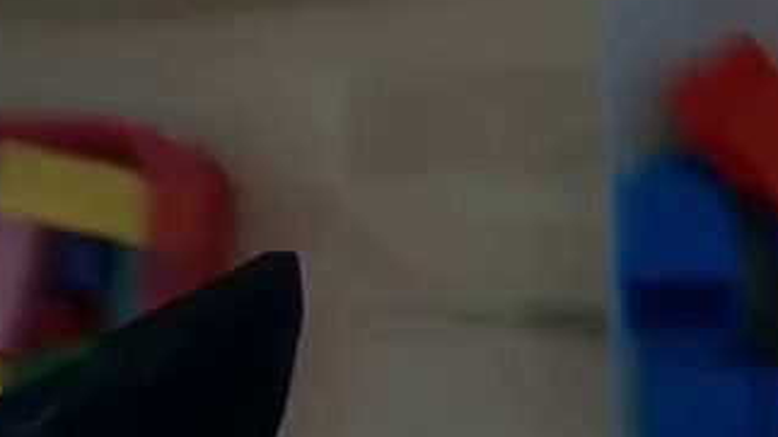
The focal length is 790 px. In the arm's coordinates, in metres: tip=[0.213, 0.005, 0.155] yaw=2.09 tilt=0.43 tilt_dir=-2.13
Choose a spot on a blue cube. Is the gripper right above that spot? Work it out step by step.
Blue cube: pixel (677, 257)
Where the gripper would land: (609, 212)
Error right in the image ≈ 0.022 m
Error up in the image ≈ -0.009 m
Image right, in the arm's axes = (cos(yaw), sin(yaw)) = (cos(2.09), sin(2.09)) = (-0.496, 0.868)
Image up, in the arm's axes = (-sin(yaw), cos(yaw)) = (-0.868, -0.496)
Move = error right × image right + error up × image up = 0.022 × (-0.496, 0.868) + (-0.009) × (-0.868, -0.496) = (-0.003, 0.024) m
Goal = tip + move = (0.213, 0.005) + (-0.003, 0.024) = (0.210, 0.029) m
Length of the move = √((-0.003)² + 0.024²) = 0.024 m
Lined up (within 0.02 m)? 0.024 ≥ 0.02, so no
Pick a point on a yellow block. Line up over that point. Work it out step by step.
Yellow block: pixel (76, 194)
Where the gripper would land: (609, 212)
Error right in the image ≈ -0.182 m
Error up in the image ≈ 0.006 m
Image right, in the arm's axes = (cos(yaw), sin(yaw)) = (cos(2.09), sin(2.09)) = (-0.496, 0.868)
Image up, in the arm's axes = (-sin(yaw), cos(yaw)) = (-0.868, -0.496)
Move = error right × image right + error up × image up = -0.182 × (-0.496, 0.868) + 0.006 × (-0.868, -0.496) = (0.085, -0.161) m
Goal = tip + move = (0.213, 0.005) + (0.085, -0.161) = (0.298, -0.156) m
Length of the move = √(0.085² + (-0.161)²) = 0.182 m
Lined up before moving (within 0.02 m)? 0.182 ≥ 0.02, so no
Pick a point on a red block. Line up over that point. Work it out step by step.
Red block: pixel (711, 92)
Where the gripper would land: (609, 212)
Error right in the image ≈ 0.032 m
Error up in the image ≈ 0.038 m
Image right, in the arm's axes = (cos(yaw), sin(yaw)) = (cos(2.09), sin(2.09)) = (-0.496, 0.868)
Image up, in the arm's axes = (-sin(yaw), cos(yaw)) = (-0.868, -0.496)
Move = error right × image right + error up × image up = 0.032 × (-0.496, 0.868) + 0.038 × (-0.868, -0.496) = (-0.049, 0.009) m
Goal = tip + move = (0.213, 0.005) + (-0.049, 0.009) = (0.164, 0.014) m
Length of the move = √((-0.049)² + 0.009²) = 0.050 m
Lined up before moving (within 0.02 m)? 0.050 ≥ 0.02, so no
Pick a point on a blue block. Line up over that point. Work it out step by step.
Blue block: pixel (699, 430)
Where the gripper would land: (609, 212)
Error right in the image ≈ 0.028 m
Error up in the image ≈ -0.063 m
Image right, in the arm's axes = (cos(yaw), sin(yaw)) = (cos(2.09), sin(2.09)) = (-0.496, 0.868)
Image up, in the arm's axes = (-sin(yaw), cos(yaw)) = (-0.868, -0.496)
Move = error right × image right + error up × image up = 0.028 × (-0.496, 0.868) + (-0.063) × (-0.868, -0.496) = (0.041, 0.056) m
Goal = tip + move = (0.213, 0.005) + (0.041, 0.056) = (0.254, 0.061) m
Length of the move = √(0.041² + 0.056²) = 0.069 m
Lined up before moving (within 0.02 m)? 0.069 ≥ 0.02, so no
